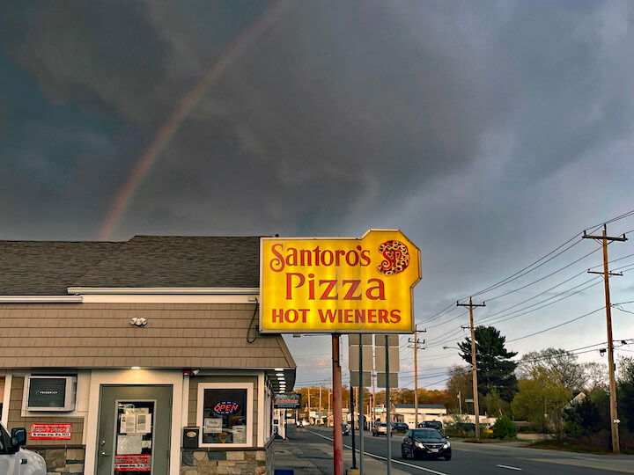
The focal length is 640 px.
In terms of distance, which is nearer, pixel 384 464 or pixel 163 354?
pixel 163 354

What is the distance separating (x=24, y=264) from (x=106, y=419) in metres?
7.11

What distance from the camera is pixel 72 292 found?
1628cm

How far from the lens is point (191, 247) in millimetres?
20641

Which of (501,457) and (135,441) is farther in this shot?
(501,457)

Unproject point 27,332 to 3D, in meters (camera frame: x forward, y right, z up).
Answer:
(15.45, -6.94, -2.27)

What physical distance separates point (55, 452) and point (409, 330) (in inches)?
341

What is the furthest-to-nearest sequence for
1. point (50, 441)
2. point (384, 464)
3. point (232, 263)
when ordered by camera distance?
point (384, 464) → point (232, 263) → point (50, 441)

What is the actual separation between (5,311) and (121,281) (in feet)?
9.36

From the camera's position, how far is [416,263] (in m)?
16.2

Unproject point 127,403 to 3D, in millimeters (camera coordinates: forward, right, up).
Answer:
(15062, -4438, -3882)

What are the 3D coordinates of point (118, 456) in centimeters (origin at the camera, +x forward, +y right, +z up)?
(1477, -455, -502)

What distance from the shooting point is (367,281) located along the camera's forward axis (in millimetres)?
16016

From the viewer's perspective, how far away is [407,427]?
75438mm

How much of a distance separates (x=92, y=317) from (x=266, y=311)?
4284 millimetres

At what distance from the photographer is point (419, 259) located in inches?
643

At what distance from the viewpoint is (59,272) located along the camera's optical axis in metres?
19.0

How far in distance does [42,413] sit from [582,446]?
39395mm

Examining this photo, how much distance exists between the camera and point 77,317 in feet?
51.9

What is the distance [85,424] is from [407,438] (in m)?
22.4

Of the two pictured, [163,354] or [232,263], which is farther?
[232,263]

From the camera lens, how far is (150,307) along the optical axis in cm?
1616

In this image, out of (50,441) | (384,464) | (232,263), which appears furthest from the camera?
(384,464)
